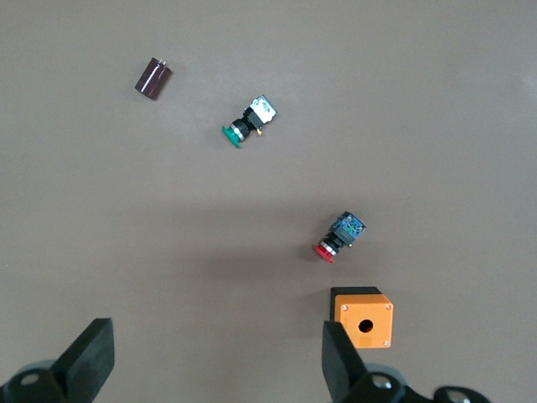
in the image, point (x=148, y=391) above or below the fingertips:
below
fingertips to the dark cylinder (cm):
43
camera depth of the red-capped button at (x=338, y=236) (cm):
54
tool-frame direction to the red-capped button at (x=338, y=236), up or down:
down
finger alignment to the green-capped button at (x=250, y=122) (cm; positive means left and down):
(-2, -13)
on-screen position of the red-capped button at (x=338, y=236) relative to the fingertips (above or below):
above
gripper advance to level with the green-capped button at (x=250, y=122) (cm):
37
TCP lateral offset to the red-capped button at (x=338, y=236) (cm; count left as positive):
-16
